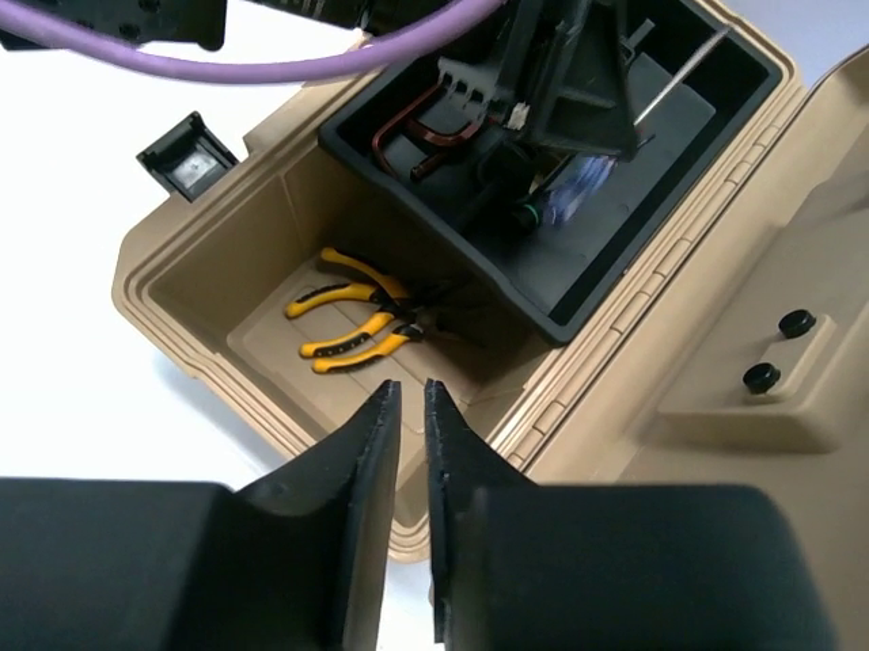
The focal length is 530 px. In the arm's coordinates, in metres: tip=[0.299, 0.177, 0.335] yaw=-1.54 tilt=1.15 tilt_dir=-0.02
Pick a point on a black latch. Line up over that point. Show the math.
Black latch: pixel (188, 159)
Spot straight below the gripper: (381, 445)
Offset right in the image ≈ -0.139 m
Offset up in the image ≈ 0.177 m
Image right, in the arm's axes = (cos(yaw), sin(yaw)) = (cos(-1.54), sin(-1.54)) = (0.031, -1.000)
Image up, in the arm's axes = (-sin(yaw), cos(yaw)) = (1.000, 0.031)
Move = offset right · image right + offset up · image up = -0.139 · (0.031, -1.000) + 0.177 · (1.000, 0.031) = (0.173, 0.144) m
Target = tip + move = (0.299, 0.177) + (0.173, 0.144) = (0.472, 0.321) m
Length of the move = √(0.173² + 0.144²) = 0.225 m
Lined up to begin with (within 0.02 m)? 0.225 ≥ 0.02, so no
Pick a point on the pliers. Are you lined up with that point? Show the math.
Pliers: pixel (397, 304)
Spot straight below the gripper: (381, 445)
Offset right in the image ≈ 0.009 m
Offset up in the image ≈ 0.122 m
Image right, in the arm's axes = (cos(yaw), sin(yaw)) = (cos(-1.54), sin(-1.54)) = (0.031, -1.000)
Image up, in the arm's axes = (-sin(yaw), cos(yaw)) = (1.000, 0.031)
Move = offset right · image right + offset up · image up = 0.009 · (0.031, -1.000) + 0.122 · (1.000, 0.031) = (0.122, -0.005) m
Target = tip + move = (0.299, 0.177) + (0.122, -0.005) = (0.421, 0.172) m
Length of the move = √(0.122² + (-0.005)²) = 0.122 m
Lined up (within 0.02 m)? 0.122 ≥ 0.02, so no
